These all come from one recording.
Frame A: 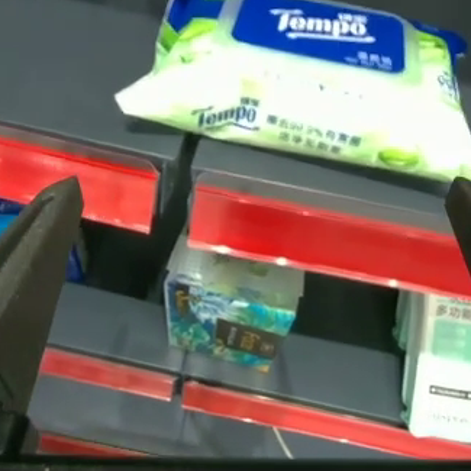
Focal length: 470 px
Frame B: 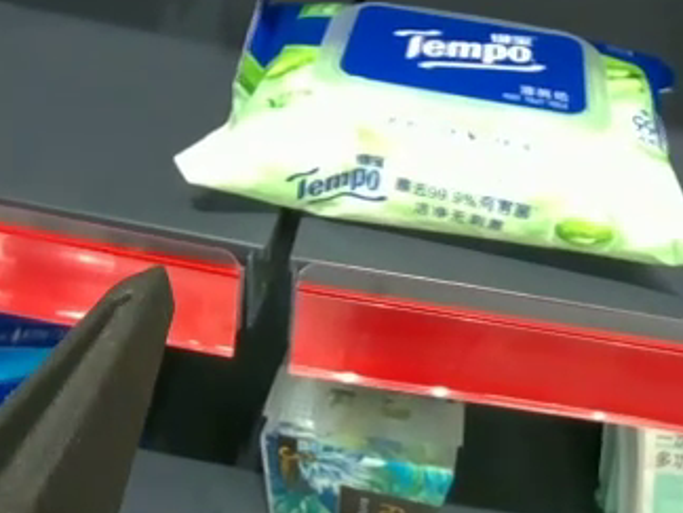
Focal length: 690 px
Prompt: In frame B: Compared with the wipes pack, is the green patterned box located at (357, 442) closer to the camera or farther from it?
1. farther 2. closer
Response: 1. farther

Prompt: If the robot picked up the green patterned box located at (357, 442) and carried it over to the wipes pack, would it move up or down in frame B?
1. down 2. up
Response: 2. up

